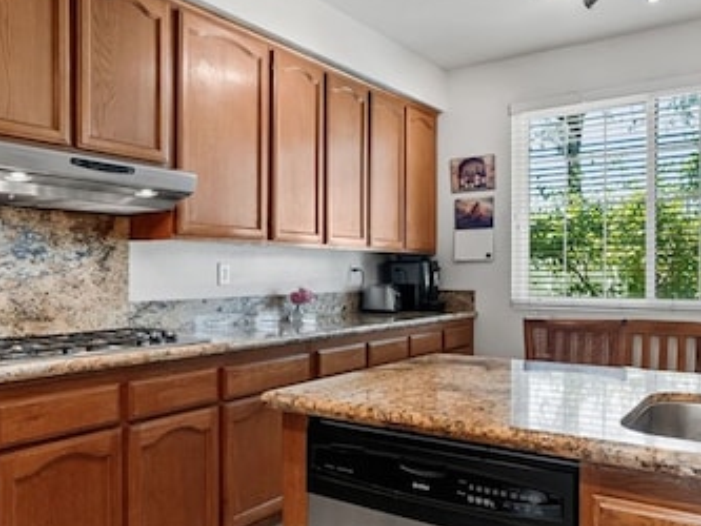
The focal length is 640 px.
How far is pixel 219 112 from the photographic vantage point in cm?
293

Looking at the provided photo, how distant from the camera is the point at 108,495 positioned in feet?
7.10

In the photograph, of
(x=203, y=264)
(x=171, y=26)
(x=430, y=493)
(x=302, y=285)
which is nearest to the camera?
(x=430, y=493)

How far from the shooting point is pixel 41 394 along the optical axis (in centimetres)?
196

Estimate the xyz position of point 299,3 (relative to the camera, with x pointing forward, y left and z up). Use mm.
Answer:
(3271, 255, 1305)

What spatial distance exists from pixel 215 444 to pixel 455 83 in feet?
10.2

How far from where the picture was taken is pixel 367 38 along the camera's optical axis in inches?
149

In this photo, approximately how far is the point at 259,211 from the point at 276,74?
697mm

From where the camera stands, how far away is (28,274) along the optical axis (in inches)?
99.5

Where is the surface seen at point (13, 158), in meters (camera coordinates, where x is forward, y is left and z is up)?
(1.98, 1.03, 0.32)

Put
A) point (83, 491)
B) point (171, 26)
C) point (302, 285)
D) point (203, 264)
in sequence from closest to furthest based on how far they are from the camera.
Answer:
1. point (83, 491)
2. point (171, 26)
3. point (203, 264)
4. point (302, 285)

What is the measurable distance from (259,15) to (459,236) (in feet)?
7.03

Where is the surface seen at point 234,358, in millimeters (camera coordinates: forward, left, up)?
(2636, 478, -398)

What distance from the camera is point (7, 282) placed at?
246 centimetres

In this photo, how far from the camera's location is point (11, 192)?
7.10ft

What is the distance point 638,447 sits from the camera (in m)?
1.05

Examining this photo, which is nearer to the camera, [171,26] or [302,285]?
[171,26]

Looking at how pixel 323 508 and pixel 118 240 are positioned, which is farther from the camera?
pixel 118 240

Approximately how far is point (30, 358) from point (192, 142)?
1193 mm

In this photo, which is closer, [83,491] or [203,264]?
[83,491]

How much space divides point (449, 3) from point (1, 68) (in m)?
2.23

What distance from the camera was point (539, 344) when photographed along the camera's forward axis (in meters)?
2.98

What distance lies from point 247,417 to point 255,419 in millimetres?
55
